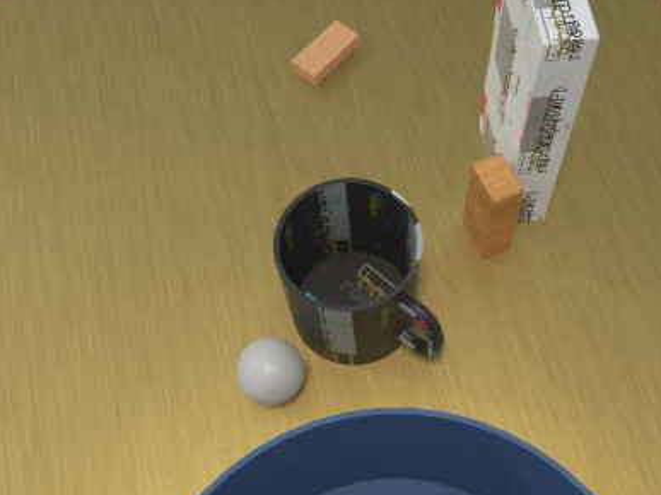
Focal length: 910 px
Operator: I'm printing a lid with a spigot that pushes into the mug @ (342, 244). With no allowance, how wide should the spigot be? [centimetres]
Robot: 8.1
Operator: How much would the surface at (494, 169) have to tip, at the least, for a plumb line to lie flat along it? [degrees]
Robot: 90
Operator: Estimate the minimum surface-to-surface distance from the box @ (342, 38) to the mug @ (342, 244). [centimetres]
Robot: 14.1
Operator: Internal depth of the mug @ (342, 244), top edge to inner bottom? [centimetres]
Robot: 9.3
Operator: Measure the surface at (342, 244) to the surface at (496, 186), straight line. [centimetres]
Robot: 11.9
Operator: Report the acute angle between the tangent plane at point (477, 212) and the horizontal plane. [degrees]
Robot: 90
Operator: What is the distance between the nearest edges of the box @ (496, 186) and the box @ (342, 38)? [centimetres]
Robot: 16.1
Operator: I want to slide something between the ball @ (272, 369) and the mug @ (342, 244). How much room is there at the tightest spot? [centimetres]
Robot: 1.0
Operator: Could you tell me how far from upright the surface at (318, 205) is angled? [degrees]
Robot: 1
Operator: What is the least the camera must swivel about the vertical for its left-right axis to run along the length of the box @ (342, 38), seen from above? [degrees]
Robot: 48
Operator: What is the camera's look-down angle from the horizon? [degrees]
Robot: 63
